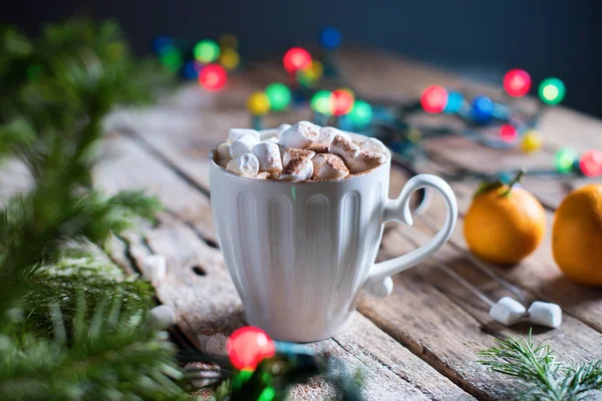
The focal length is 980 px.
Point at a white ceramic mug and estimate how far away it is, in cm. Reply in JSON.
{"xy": [313, 245], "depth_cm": 49.1}
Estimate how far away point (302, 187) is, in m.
0.478
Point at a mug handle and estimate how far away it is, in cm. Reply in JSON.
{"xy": [404, 216], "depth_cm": 51.0}
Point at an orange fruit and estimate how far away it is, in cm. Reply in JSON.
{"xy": [504, 224], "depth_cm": 59.6}
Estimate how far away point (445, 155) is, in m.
0.804
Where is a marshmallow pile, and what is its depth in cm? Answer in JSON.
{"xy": [299, 153], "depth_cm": 50.2}
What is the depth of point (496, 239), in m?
0.599
